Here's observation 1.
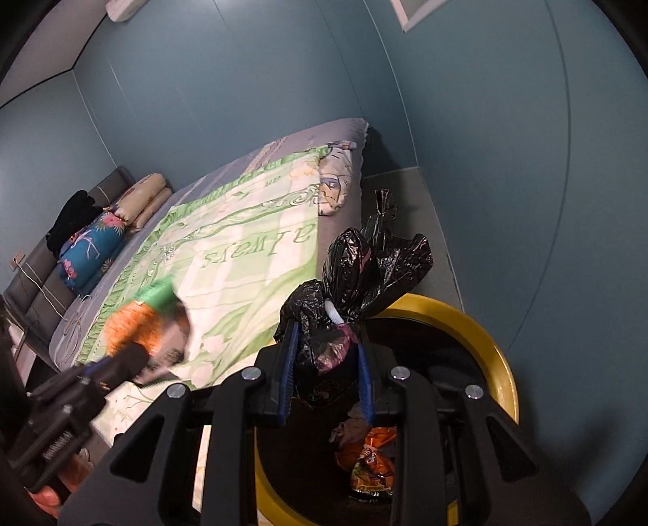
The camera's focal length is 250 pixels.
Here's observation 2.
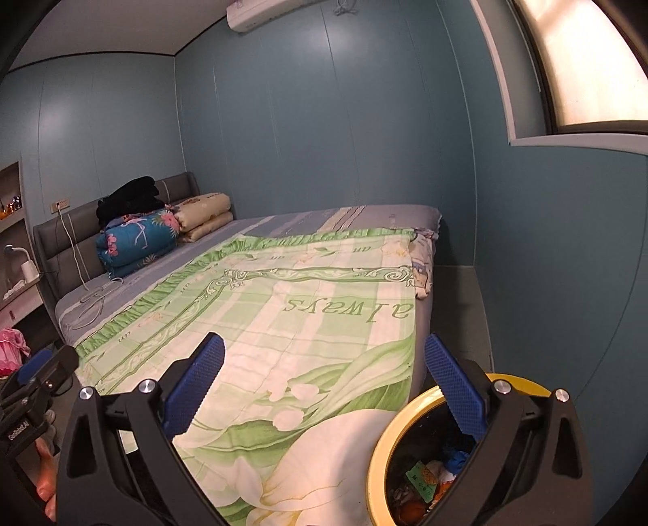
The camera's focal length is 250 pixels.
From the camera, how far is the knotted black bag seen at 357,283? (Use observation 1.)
~11.9 centimeters

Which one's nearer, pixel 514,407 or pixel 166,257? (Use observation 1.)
pixel 514,407

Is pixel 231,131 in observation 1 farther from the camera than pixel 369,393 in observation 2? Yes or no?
yes

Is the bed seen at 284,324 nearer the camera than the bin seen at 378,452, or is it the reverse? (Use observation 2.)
the bin

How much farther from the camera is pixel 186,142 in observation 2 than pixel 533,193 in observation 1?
199.2 centimeters

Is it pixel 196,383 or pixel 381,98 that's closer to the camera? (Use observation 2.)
pixel 196,383

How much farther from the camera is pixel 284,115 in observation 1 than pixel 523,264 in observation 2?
84.9 centimeters

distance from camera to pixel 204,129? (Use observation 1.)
~155.9 centimeters

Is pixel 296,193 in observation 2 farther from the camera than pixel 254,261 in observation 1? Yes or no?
yes

